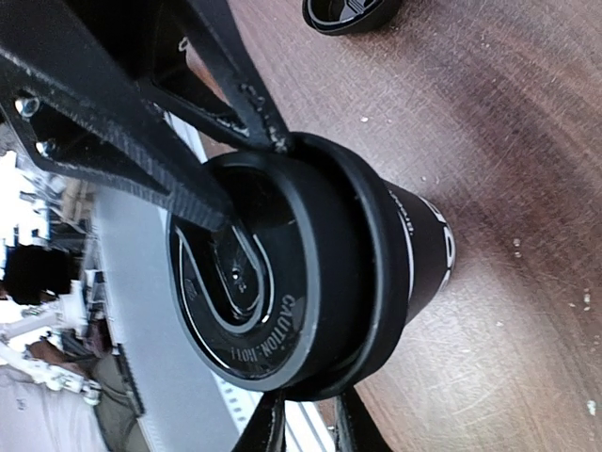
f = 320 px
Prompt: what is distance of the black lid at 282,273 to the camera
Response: 7.6cm

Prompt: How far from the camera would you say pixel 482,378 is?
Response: 14.6cm

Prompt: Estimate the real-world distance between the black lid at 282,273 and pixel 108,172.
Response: 5.7cm

